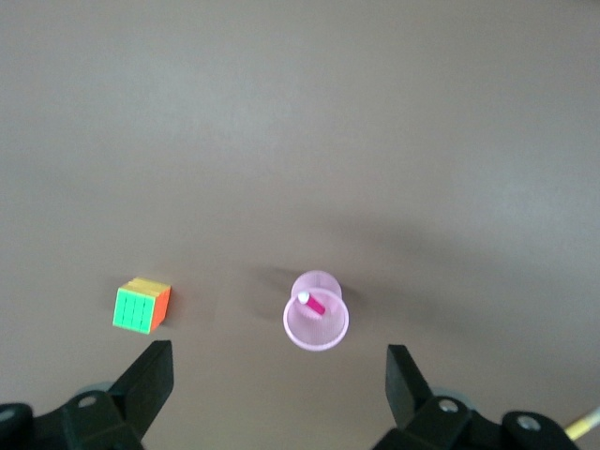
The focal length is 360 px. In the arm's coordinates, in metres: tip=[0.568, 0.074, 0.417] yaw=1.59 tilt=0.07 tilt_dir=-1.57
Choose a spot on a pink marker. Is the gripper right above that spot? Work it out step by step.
Pink marker: at (305, 297)
Where the gripper would land: (314, 245)
Gap right in the image ≈ -0.009 m
Gap up in the image ≈ -0.055 m
Image right, in the arm's axes = (cos(yaw), sin(yaw)) = (cos(1.59), sin(1.59)) = (-0.019, 1.000)
Image up, in the arm's axes = (-sin(yaw), cos(yaw)) = (-1.000, -0.019)
Move = gap right × image right + gap up × image up = -0.009 × (-0.019, 1.000) + (-0.055) × (-1.000, -0.019) = (0.055, -0.008) m
Target = tip + move = (0.568, 0.074) + (0.055, -0.008) = (0.623, 0.066) m
Length of the move = √(0.055² + (-0.008)²) = 0.056 m
Lined up (within 0.02 m)? 0.056 ≥ 0.02, so no
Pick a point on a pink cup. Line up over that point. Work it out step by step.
Pink cup: at (313, 332)
Where the gripper would land: (314, 245)
Gap right in the image ≈ -0.002 m
Gap up in the image ≈ -0.125 m
Image right, in the arm's axes = (cos(yaw), sin(yaw)) = (cos(1.59), sin(1.59)) = (-0.019, 1.000)
Image up, in the arm's axes = (-sin(yaw), cos(yaw)) = (-1.000, -0.019)
Move = gap right × image right + gap up × image up = -0.002 × (-0.019, 1.000) + (-0.125) × (-1.000, -0.019) = (0.125, 0.000) m
Target = tip + move = (0.568, 0.074) + (0.125, 0.000) = (0.693, 0.074) m
Length of the move = √(0.125² + 0.000²) = 0.125 m
Lined up before moving (within 0.02 m)? 0.125 ≥ 0.02, so no
